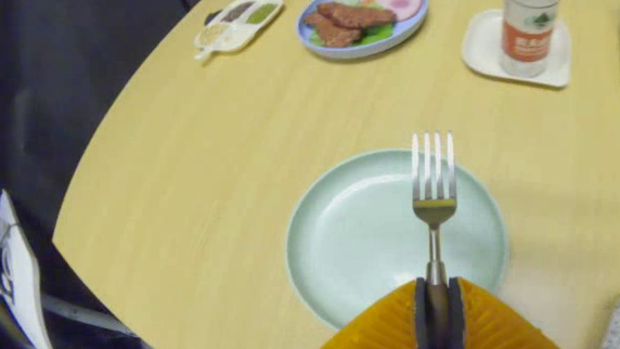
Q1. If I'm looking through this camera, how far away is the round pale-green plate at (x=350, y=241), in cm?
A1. The distance between the camera and the round pale-green plate at (x=350, y=241) comes out to 33.0 centimeters.

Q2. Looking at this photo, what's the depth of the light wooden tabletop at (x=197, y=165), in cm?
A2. The depth of the light wooden tabletop at (x=197, y=165) is 47.7 centimeters.

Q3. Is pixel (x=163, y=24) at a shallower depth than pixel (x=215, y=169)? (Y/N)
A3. N

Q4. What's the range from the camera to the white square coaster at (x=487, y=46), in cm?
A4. The distance from the camera to the white square coaster at (x=487, y=46) is 38.4 centimeters.

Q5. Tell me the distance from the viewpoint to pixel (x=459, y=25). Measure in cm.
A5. Judging by eye, pixel (x=459, y=25) is 42.7 centimeters from the camera.

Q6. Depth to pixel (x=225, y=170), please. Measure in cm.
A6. The z-distance from the camera to pixel (x=225, y=170) is 44.9 centimeters.

